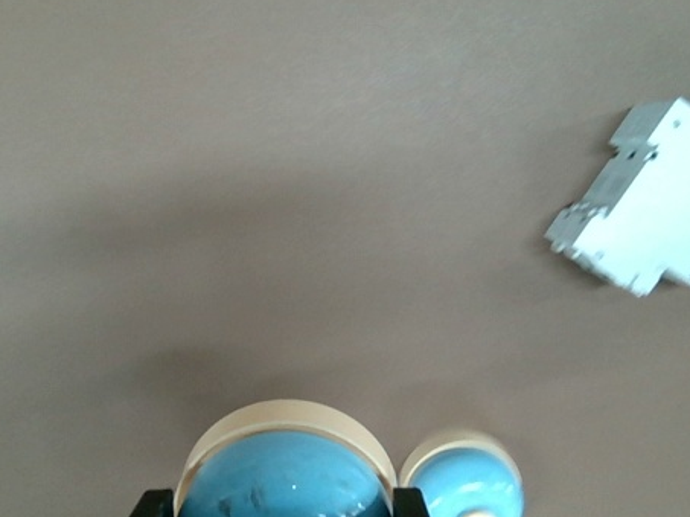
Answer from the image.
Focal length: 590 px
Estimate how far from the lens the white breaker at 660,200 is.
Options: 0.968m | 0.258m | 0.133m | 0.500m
0.258m
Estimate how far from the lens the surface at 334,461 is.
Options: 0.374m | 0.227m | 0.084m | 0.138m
0.138m
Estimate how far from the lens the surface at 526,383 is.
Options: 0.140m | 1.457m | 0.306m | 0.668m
0.306m
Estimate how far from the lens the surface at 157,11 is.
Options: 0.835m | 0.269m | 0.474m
0.269m
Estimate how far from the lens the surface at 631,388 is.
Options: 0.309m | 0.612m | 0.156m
0.309m
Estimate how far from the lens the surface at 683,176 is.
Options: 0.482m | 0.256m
0.256m
